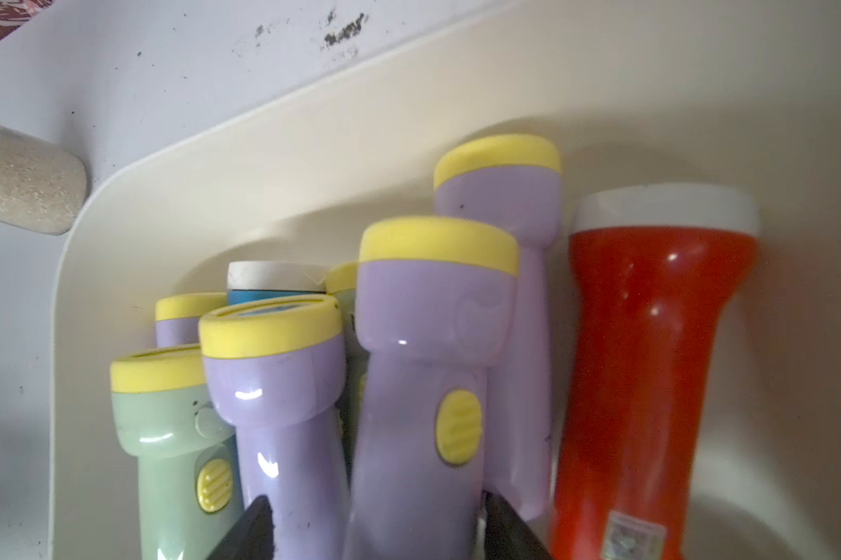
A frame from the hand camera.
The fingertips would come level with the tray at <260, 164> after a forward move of 8.7 cm.
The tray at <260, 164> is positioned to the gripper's left.
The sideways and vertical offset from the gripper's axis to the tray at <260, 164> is 4.8 cm left and 7.4 cm up.
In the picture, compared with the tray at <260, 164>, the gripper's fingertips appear lower.
